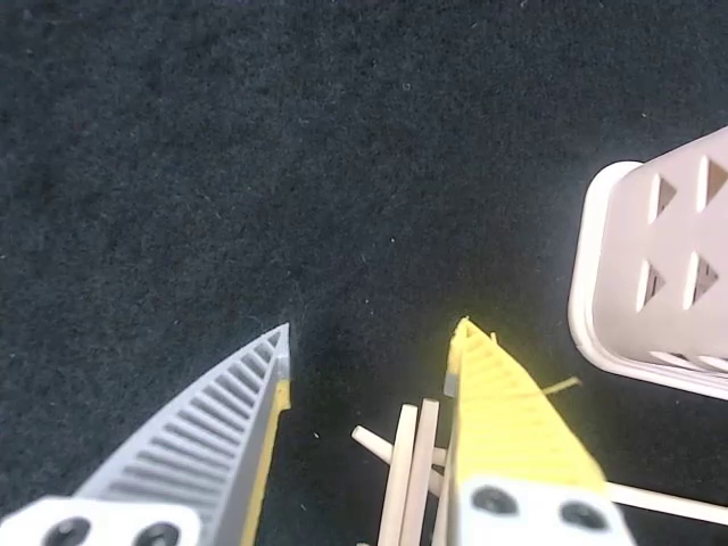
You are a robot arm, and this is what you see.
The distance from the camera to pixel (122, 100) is 15 cm.
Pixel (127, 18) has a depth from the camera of 15 cm.
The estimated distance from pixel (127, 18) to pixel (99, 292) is 8 cm.
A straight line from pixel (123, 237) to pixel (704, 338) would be 14 cm long.
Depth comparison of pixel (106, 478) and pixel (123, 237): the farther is pixel (123, 237).
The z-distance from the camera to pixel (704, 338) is 11 cm.
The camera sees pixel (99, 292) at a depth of 14 cm.
